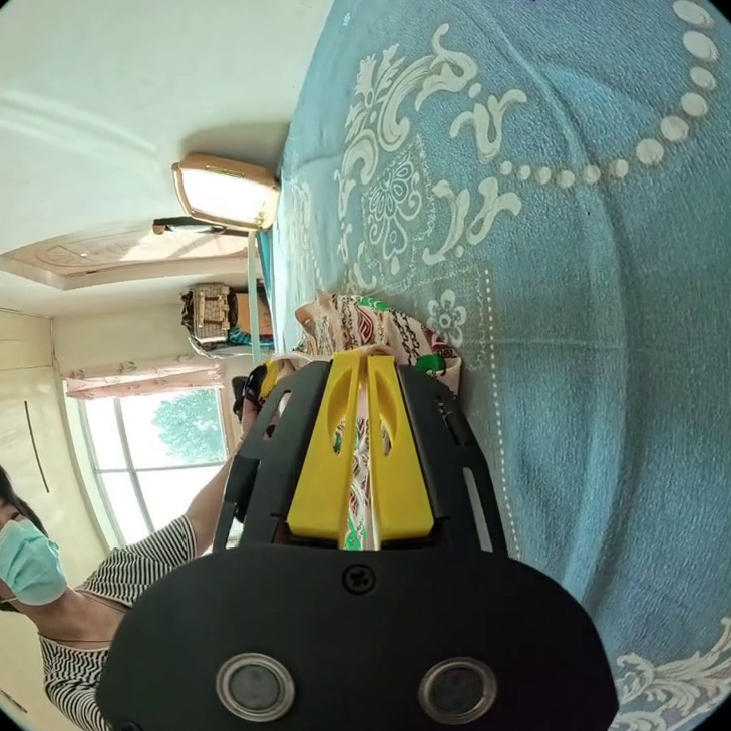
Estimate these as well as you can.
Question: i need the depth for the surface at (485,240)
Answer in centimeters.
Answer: 12.7

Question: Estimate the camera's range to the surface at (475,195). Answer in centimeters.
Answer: 12.8

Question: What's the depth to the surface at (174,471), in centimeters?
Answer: 293.1

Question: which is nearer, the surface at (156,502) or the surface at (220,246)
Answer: surface at (220,246)

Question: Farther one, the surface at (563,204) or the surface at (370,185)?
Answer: surface at (370,185)

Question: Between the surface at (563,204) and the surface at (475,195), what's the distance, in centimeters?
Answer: 5.4

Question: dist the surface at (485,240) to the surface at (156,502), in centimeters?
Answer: 436.5

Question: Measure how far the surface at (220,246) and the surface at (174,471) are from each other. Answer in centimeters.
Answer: 291.2

